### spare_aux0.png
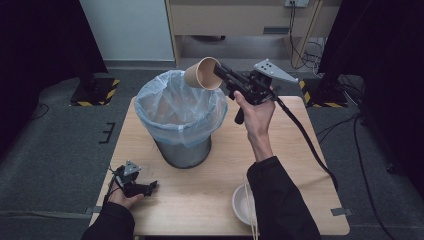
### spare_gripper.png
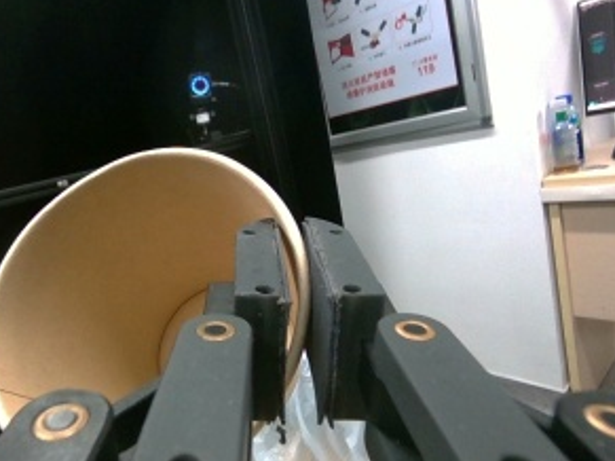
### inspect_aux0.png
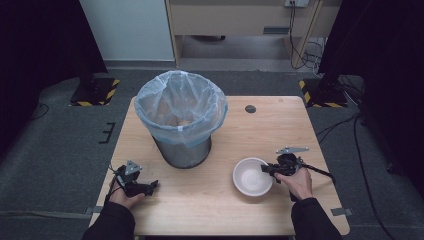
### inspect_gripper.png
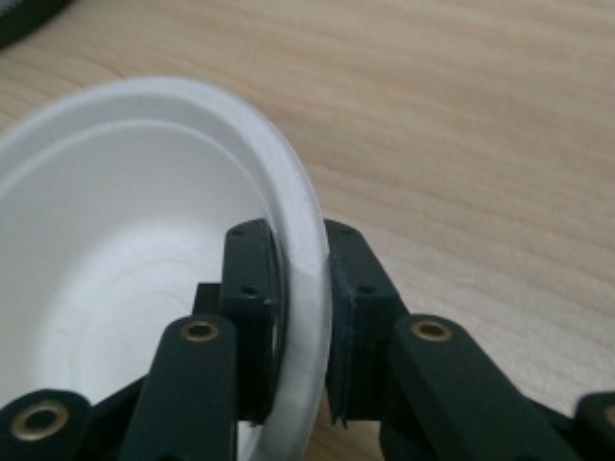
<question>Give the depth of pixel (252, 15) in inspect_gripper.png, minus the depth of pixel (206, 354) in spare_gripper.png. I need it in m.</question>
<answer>0.14 meters</answer>
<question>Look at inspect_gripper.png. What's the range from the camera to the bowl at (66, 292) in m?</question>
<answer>roughly 0.15 meters</answer>
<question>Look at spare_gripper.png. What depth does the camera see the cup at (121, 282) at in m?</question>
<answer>roughly 0.17 meters</answer>
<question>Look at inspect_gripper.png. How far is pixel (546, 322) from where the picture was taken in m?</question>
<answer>roughly 0.13 meters</answer>
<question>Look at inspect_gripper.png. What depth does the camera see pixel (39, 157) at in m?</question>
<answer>roughly 0.14 meters</answer>
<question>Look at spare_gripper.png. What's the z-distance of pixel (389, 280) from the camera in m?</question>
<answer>roughly 1.80 meters</answer>
